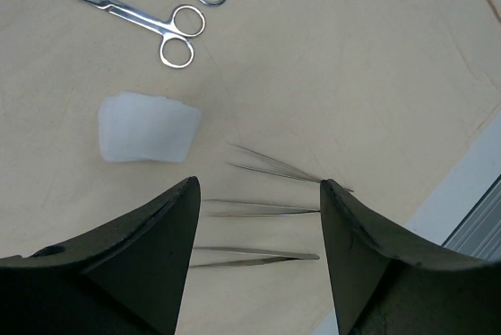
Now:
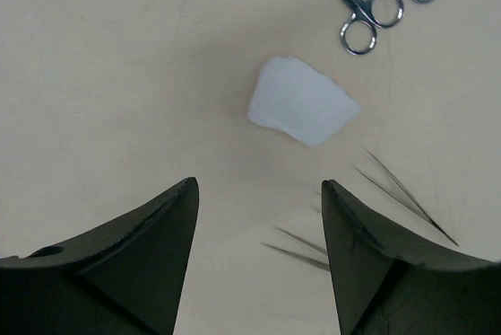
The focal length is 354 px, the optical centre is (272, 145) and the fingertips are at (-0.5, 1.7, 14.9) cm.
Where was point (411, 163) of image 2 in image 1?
[279, 139]
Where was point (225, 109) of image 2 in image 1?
[85, 161]
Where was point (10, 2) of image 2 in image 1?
out of view
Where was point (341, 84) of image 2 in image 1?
[177, 98]
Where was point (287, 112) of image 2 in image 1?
[142, 140]
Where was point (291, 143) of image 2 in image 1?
[160, 165]
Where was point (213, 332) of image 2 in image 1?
out of view
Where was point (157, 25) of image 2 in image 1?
out of view
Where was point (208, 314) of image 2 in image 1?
out of view
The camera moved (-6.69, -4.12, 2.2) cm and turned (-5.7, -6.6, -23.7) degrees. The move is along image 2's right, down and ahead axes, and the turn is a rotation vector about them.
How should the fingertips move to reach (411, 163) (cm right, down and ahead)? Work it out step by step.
In image 1: (279, 139)
Lens distortion: small
Corrected for the turn = (279, 139) rotated by (5.7, 6.6, 23.7) degrees = (328, 116)
Parallax in x = 328 − 411 = -83 px
Pixels from centre = 328 − 272 = 56 px
Depth = (focal length × move right − pixels from centre × move ahead) / parallax = (354 × (-6.69) − 56 × 2.2) / (-83) = (-2368.26 − 123.2) / (-83) = -2491.46 / (-83) = 30.0 cm
Right of the camera = (x − centre x) × depth / focal length = (411 − 272) × 30.0 / 354 = 11.8 cm
Down from the camera = (y − centre y) × depth / focal length = (163 − 145) × 30.0 / 354 = 1.5 cm
From the fingertips = (right, down, depth) − fingertips = (11.8, 1.5, 30.0) − (-0.5, 1.7, 14.9) = (12.3, -0.2, 15.1) cm
Is that point where the fingertips would close? no
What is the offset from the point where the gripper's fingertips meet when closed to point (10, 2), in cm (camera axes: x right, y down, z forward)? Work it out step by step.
In image 1: out of view, so can't triangulate
Depth by eye ≈ 22.9 cm
Right of the camera ≈ -17.2 cm
Down from the camera ≈ -9.4 cm
From the fingertips = (right, down, depth) − fingertips = (-17.2, -9.4, 22.9) − (-0.5, 1.7, 14.9) = (-16.7, -11.1, 8.0) cm
Is that point where the fingertips would close? no
